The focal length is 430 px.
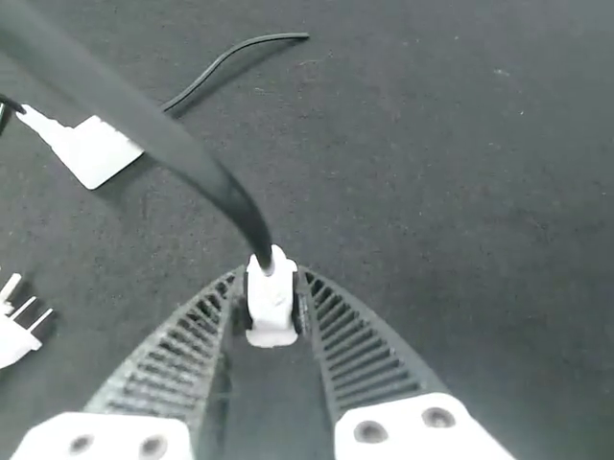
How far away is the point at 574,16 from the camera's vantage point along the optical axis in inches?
11.51

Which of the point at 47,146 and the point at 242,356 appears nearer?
the point at 242,356

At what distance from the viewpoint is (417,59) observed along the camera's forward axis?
11.13 inches

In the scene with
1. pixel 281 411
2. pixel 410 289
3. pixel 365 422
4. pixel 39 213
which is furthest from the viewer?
pixel 39 213

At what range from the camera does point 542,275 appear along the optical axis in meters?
0.219

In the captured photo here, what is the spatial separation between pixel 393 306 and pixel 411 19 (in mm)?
200

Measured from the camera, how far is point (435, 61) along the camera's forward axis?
0.924ft

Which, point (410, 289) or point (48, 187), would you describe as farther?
point (48, 187)

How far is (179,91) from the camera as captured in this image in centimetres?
27.9

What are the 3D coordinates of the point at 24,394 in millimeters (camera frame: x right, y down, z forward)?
(-130, 80, 204)

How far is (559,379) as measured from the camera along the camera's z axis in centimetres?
19.8

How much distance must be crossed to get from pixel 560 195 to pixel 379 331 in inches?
7.42

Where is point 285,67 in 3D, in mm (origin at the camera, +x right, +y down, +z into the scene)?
(-11, -101, 284)

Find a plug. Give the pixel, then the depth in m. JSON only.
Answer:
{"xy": [271, 317], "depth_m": 0.124}

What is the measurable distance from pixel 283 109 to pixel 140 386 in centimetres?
21.2

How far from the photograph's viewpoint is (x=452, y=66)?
10.98 inches

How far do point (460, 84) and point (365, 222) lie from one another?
114mm

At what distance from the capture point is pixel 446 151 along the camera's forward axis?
252 millimetres
